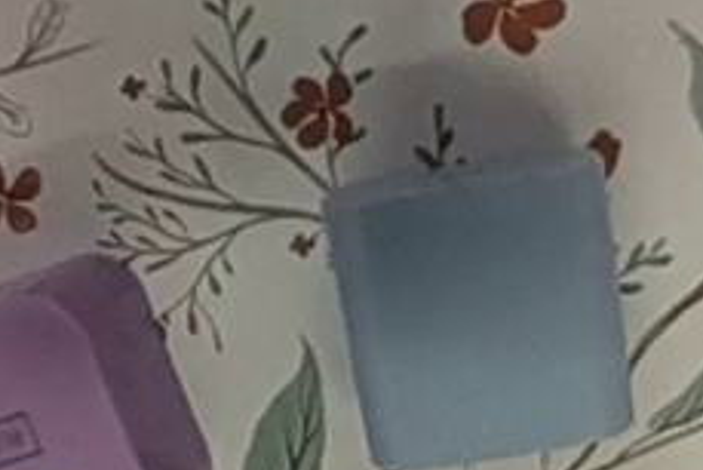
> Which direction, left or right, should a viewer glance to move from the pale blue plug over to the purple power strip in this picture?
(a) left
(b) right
a
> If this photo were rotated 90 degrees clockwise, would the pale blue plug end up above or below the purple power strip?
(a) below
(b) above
a
